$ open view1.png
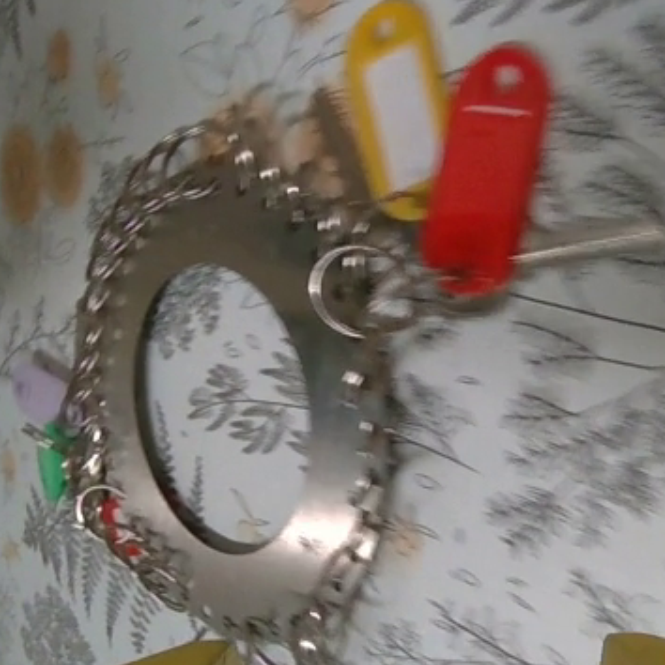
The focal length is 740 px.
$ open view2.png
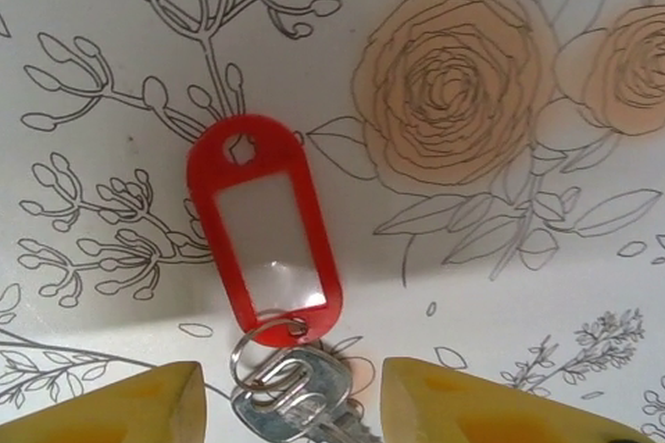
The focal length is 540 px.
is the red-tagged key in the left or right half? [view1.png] Right.
